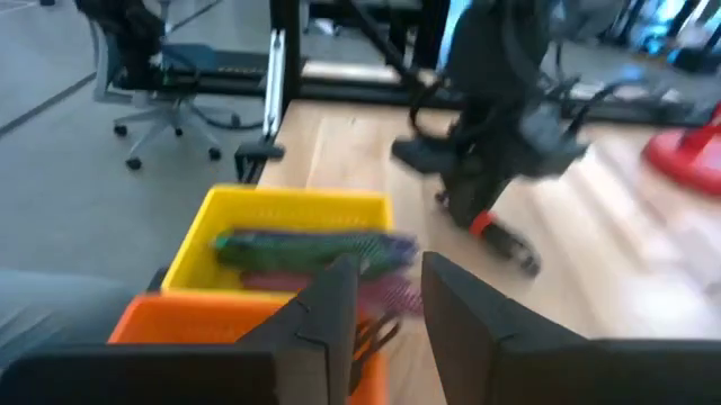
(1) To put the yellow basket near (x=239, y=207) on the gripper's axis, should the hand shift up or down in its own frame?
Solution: Down
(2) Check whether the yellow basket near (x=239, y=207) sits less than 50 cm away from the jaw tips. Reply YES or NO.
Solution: YES
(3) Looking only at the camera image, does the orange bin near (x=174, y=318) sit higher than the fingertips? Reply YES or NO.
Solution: NO
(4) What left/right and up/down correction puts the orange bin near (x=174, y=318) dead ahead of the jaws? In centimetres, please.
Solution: Left: 12.6 cm, down: 9.1 cm
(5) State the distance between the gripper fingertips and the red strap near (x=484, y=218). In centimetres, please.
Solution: 28.2 cm
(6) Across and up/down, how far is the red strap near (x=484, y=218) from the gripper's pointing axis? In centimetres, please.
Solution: Right: 11.7 cm, down: 8.6 cm
